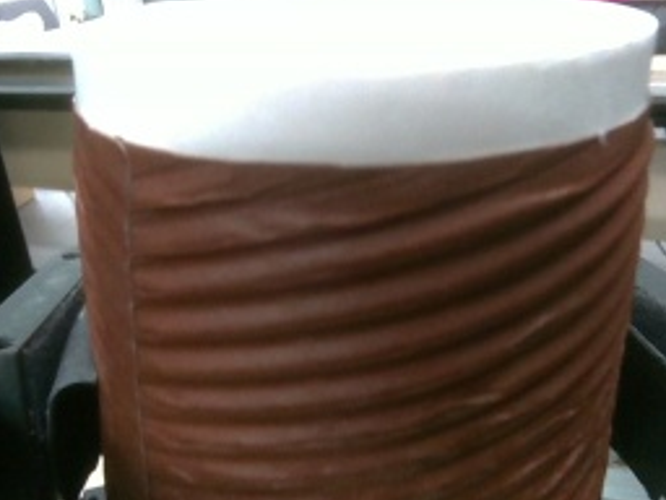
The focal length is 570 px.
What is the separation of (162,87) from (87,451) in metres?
0.049

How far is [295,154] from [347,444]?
2.9cm

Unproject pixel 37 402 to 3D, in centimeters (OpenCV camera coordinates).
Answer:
(-3.5, 1.8, 6.5)

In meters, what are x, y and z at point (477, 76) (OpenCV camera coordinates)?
(0.012, -0.014, 0.046)

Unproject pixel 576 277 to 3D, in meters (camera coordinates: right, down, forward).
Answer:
(0.024, 0.003, 0.059)

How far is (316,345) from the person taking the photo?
0.173ft

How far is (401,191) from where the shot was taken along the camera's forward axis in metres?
0.048

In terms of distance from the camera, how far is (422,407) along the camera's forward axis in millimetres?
56

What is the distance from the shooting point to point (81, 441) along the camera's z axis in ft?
0.229

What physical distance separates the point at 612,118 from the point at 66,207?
263.3cm

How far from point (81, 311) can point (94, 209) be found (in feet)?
0.082

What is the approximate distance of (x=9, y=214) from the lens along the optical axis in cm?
130.0

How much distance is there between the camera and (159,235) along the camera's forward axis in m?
0.052

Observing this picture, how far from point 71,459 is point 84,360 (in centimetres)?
1.3

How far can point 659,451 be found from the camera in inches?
3.10

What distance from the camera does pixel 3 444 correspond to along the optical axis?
66 mm

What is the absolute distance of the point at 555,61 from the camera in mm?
49

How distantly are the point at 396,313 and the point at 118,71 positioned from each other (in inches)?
1.32
